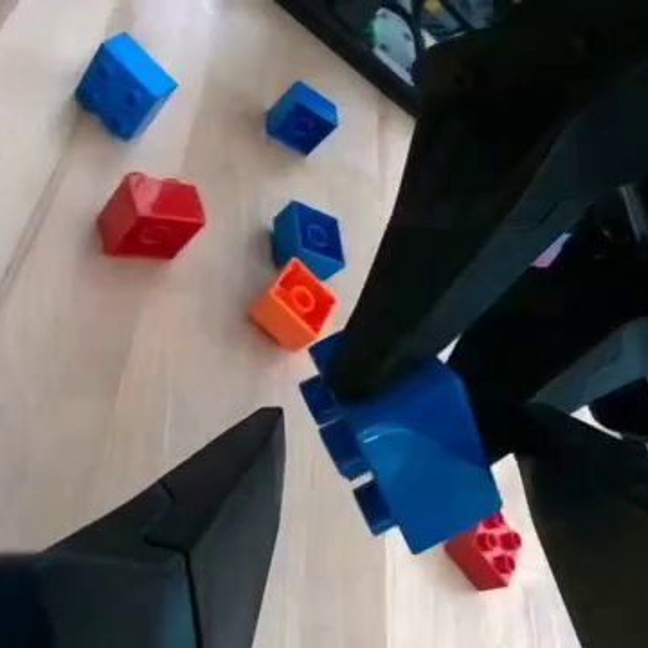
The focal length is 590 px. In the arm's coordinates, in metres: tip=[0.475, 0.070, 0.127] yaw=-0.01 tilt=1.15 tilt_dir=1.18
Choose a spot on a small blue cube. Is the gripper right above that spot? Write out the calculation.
Small blue cube: pixel (305, 114)
Where the gripper would land: (395, 425)
Gap right in the image ≈ 0.038 m, after correcting for the viewing angle (in raw pixels, the point is left of the landing spot)
Gap up in the image ≈ 0.253 m
Image right, in the arm's axes = (cos(yaw), sin(yaw)) = (cos(-0.01), sin(-0.01)) = (1.000, -0.010)
Image up, in the arm's axes = (-sin(yaw), cos(yaw)) = (0.010, 1.000)
Move = gap right * image right + gap up * image up = 0.038 * (1.000, -0.010) + 0.253 * (0.010, 1.000) = (0.041, 0.253) m
Goal = tip + move = (0.475, 0.070) + (0.041, 0.253) = (0.516, 0.323) m
Length of the move = sqrt(0.041^2 + 0.253^2) = 0.256 m
Lined up (within 0.02 m)? 0.256 >= 0.02, so no
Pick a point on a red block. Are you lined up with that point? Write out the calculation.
Red block: pixel (152, 218)
Where the gripper would land: (395, 425)
Gap right in the image ≈ -0.028 m
Gap up in the image ≈ 0.119 m
Image right, in the arm's axes = (cos(yaw), sin(yaw)) = (cos(-0.01), sin(-0.01)) = (1.000, -0.010)
Image up, in the arm's axes = (-sin(yaw), cos(yaw)) = (0.010, 1.000)
Move = gap right * image right + gap up * image up = -0.028 * (1.000, -0.010) + 0.119 * (0.010, 1.000) = (-0.027, 0.119) m
Goal = tip + move = (0.475, 0.070) + (-0.027, 0.119) = (0.448, 0.189) m
Length of the move = sqrt((-0.027)^2 + 0.119^2) = 0.122 m
Lined up (within 0.02 m)? 0.122 >= 0.02, so no
